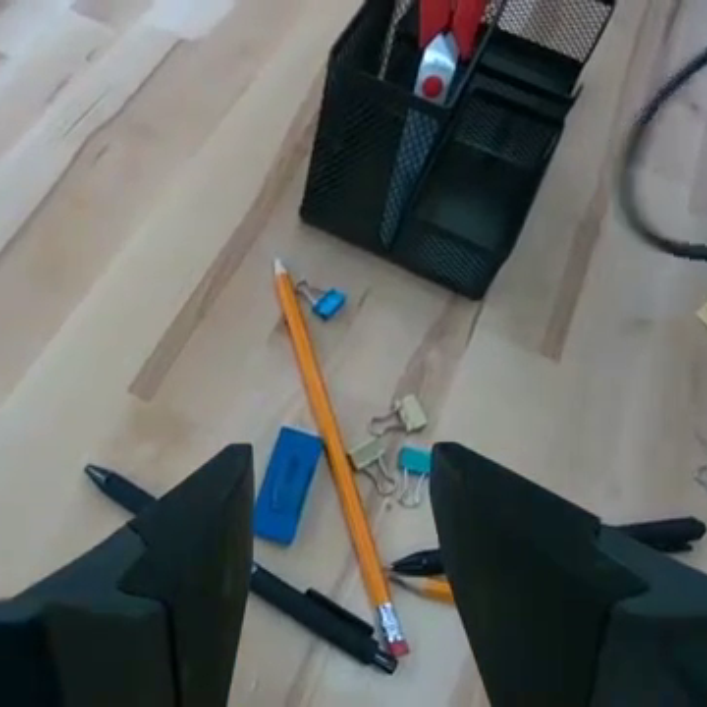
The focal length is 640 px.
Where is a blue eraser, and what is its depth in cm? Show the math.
Pixel: (291, 484)
Edges: (268, 541), (305, 429)
Apparent span = √((305 - 268)² + (541 - 429)²) = 118 px
Physical span ≈ 5.1 cm
Distance from the camera = focal length × physical span / apparent span = 640 × 5.1 / 118 = 27.7 cm
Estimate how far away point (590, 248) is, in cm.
34.9
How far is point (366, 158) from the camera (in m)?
0.288
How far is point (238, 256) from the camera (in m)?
0.327
